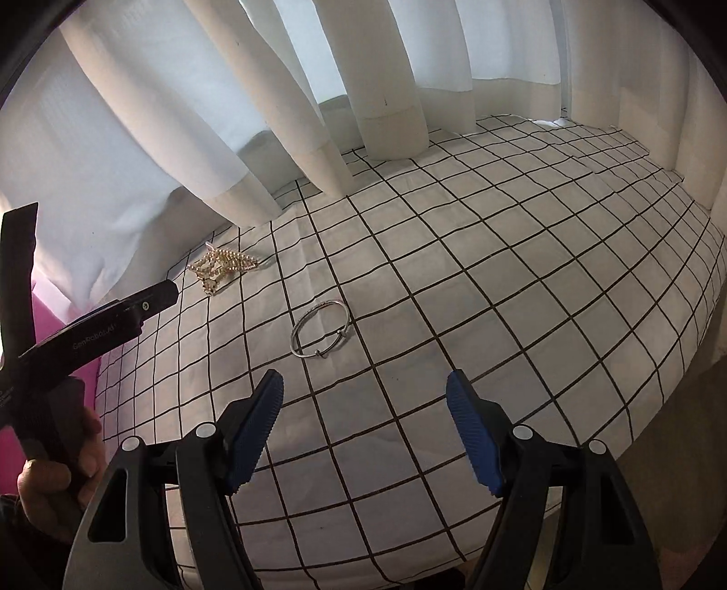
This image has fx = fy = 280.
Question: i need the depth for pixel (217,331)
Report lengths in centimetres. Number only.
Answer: 24.4

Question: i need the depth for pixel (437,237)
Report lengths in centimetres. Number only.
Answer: 23.0

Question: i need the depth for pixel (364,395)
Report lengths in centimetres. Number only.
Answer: 17.5

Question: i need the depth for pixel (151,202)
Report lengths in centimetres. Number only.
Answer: 28.1

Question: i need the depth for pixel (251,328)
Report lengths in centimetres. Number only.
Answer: 23.2

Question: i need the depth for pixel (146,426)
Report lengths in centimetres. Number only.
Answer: 20.8

